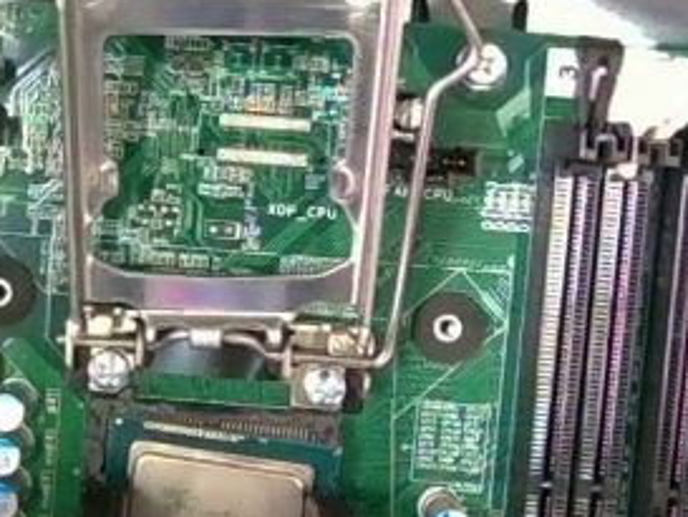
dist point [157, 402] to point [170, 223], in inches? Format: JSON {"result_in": 1.2}
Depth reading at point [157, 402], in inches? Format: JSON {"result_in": 6.5}
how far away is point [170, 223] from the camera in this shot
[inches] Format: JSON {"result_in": 6.4}
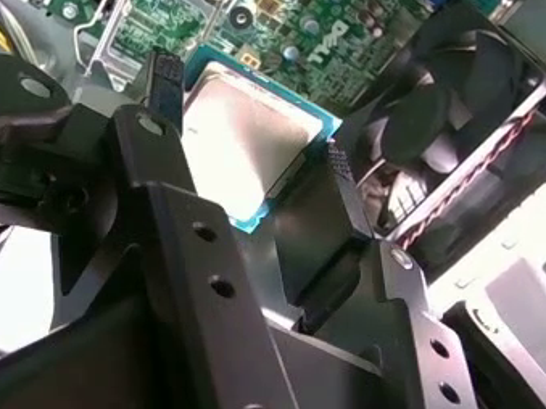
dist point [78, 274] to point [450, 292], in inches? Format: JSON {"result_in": 6.6}
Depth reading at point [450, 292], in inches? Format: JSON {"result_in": 9.6}
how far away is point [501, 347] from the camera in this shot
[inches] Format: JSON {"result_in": 5.0}
